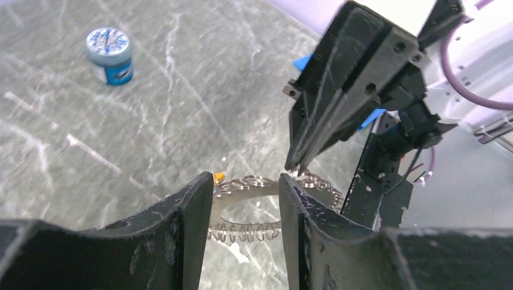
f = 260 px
Would the round blue jar get closer to the centre if the camera's view shifted right?
A) no
B) yes
Answer: A
Swiping the round blue jar away from the gripper: right or left, from the camera's view?
A) right
B) left
Answer: B
In a sideways sweep starting at the far left edge of the camera view, does the gripper line up with the yellow-tagged key located at (219,173) after or before its current spot?
A) after
B) before
Answer: B
